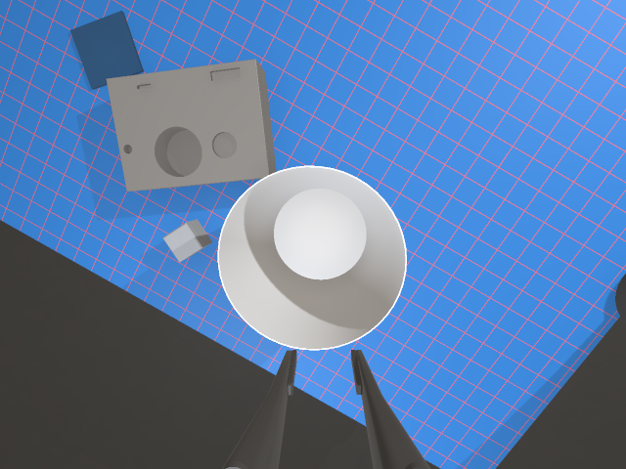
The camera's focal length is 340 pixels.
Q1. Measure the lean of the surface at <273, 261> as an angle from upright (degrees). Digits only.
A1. 18

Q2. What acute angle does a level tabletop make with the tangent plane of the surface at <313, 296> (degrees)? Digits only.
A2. 75

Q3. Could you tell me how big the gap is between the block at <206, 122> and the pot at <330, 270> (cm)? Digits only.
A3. 1.6

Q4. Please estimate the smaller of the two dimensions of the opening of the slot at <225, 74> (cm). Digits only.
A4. 0.9

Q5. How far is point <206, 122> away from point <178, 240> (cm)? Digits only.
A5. 13.4

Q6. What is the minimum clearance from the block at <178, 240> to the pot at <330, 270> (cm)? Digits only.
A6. 6.4

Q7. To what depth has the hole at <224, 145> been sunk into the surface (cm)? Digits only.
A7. 0.5

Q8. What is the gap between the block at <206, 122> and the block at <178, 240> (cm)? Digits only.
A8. 4.0

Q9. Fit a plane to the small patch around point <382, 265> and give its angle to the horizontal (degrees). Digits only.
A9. 80

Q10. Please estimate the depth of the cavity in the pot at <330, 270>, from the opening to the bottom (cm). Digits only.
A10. 12.8

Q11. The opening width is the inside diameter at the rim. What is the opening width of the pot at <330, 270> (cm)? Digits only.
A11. 15.1

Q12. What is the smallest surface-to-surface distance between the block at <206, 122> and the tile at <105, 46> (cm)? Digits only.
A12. 1.3

